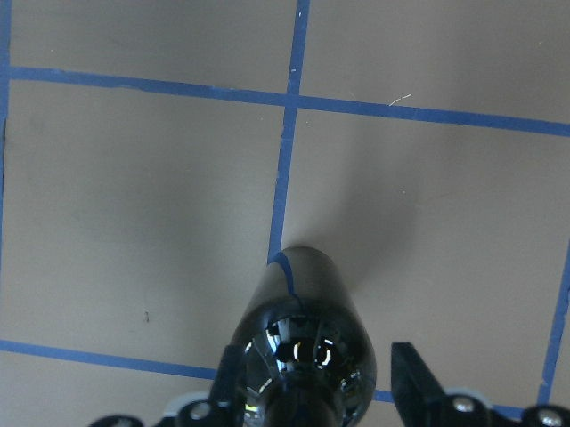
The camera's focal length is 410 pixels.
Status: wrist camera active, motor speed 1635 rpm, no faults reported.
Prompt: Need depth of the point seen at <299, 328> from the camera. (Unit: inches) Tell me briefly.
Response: Its depth is about 7.5 in.

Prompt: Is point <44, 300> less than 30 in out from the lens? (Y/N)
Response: Y

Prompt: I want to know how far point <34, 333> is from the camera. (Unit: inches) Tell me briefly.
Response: It's about 14.2 in away.

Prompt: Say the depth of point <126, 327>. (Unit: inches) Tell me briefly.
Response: I'd say 14.0 in.

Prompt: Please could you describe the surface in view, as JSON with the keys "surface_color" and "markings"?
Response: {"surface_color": "greyish beige", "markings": "blue grid lines"}

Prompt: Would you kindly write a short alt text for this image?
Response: Gripper's view of a shiny dark object over a surface with a blue grid.

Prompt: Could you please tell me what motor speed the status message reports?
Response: The reported motor speed is 1635 rpm.

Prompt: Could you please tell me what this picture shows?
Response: A dark, glossy, rounded object sits between the black fingers of a gripper, above a pale surface marked with blue lines.

